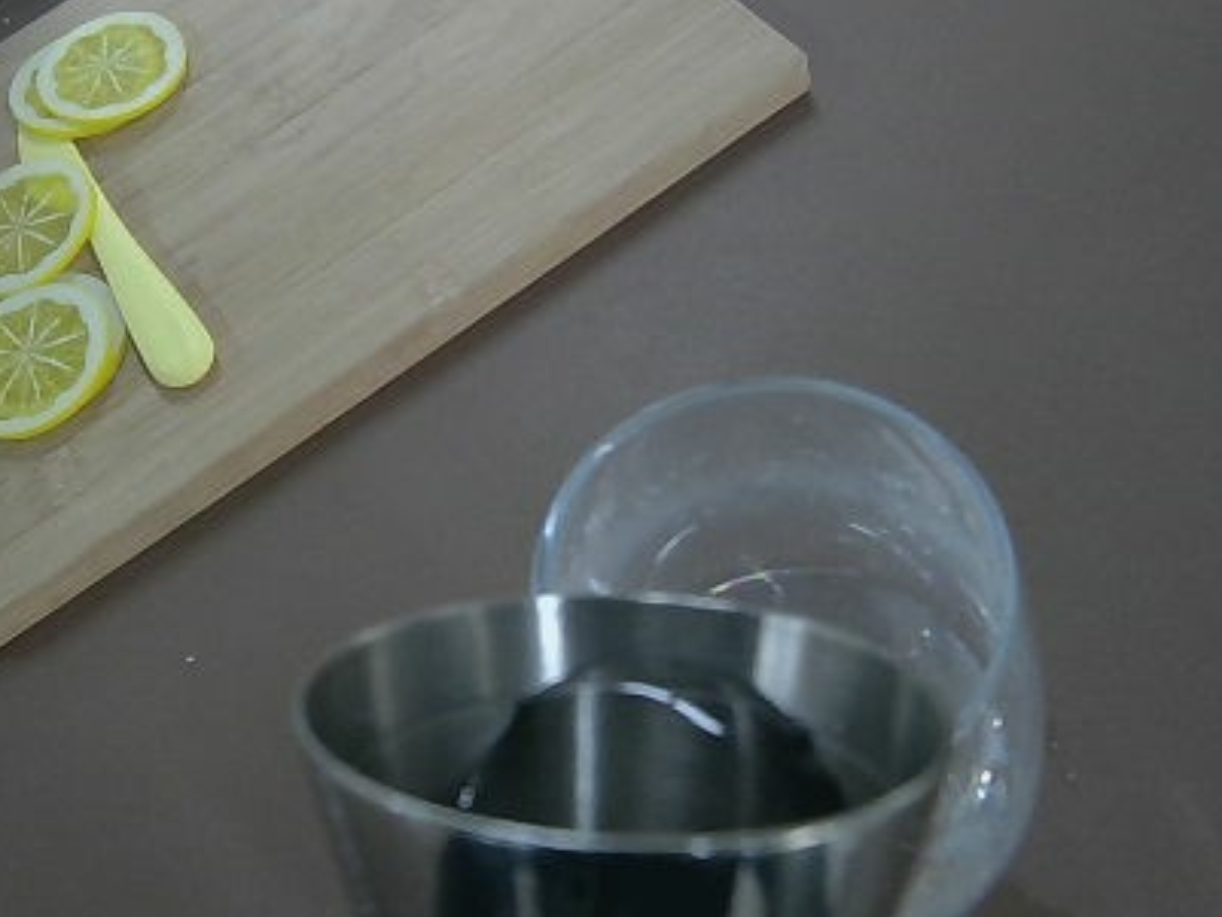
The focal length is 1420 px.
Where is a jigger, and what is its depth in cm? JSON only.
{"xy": [556, 857], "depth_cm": 16.6}
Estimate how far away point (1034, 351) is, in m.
0.407
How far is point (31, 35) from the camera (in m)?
0.566
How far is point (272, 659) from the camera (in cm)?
41.7
